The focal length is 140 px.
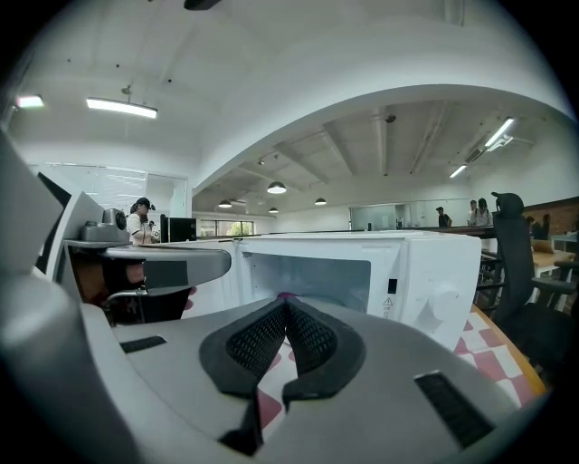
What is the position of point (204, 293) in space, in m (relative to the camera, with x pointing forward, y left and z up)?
(0.240, 0.172, -0.128)

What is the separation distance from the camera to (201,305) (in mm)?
225

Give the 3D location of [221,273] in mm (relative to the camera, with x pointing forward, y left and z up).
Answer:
(116, 63, -39)

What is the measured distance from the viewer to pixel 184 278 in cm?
9.0

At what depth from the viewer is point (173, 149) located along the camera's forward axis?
2366 millimetres

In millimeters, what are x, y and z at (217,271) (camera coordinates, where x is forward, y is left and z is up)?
(113, 65, -37)

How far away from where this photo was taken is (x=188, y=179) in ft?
9.008

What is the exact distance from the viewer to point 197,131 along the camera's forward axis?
2634mm

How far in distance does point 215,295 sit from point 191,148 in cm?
401.7

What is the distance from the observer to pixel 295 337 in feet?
0.290

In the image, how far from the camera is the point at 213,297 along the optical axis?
0.254 metres

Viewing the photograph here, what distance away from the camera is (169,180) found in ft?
8.113

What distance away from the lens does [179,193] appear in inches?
104.16
